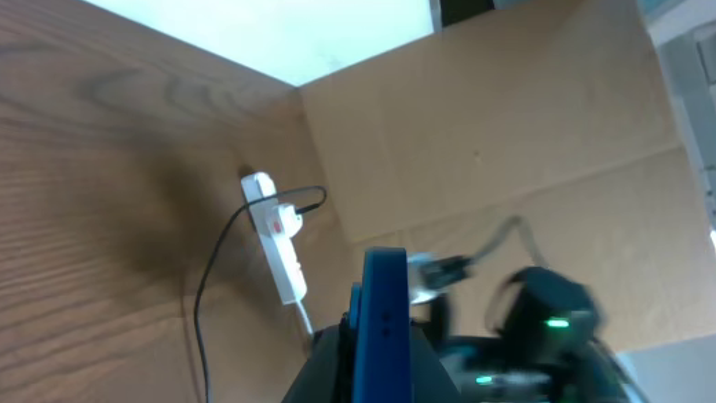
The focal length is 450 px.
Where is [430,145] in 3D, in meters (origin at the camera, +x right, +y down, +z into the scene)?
(0.168, -0.131, 1.027)

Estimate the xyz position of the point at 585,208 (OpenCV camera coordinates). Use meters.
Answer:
(0.496, 0.015, 0.949)

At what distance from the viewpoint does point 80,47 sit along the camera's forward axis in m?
0.449

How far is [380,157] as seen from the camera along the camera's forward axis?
3.480 feet

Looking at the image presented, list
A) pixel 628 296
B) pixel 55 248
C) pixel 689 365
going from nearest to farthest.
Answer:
pixel 55 248
pixel 628 296
pixel 689 365

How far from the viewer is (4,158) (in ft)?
1.121

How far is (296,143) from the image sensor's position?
0.978 metres

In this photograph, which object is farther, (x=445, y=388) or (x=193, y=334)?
(x=193, y=334)

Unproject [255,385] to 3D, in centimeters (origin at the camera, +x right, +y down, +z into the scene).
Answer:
(-12.6, 22.8, 56.2)

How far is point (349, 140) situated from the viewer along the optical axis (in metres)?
1.076

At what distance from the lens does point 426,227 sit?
1.050 m

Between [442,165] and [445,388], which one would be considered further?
[442,165]

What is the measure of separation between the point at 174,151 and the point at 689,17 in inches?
106.55

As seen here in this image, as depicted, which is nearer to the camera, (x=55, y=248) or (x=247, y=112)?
(x=55, y=248)

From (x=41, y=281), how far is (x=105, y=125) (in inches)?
6.86

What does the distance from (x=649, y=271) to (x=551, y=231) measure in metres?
0.216

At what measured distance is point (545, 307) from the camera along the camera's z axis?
1.144ft

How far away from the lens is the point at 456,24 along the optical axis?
3.236 ft

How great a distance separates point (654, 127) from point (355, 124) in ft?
2.118

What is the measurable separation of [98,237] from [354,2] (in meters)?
0.508

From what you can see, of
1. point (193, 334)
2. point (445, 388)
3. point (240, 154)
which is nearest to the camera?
point (445, 388)

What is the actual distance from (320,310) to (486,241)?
1.385 feet

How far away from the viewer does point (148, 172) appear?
1.606 ft
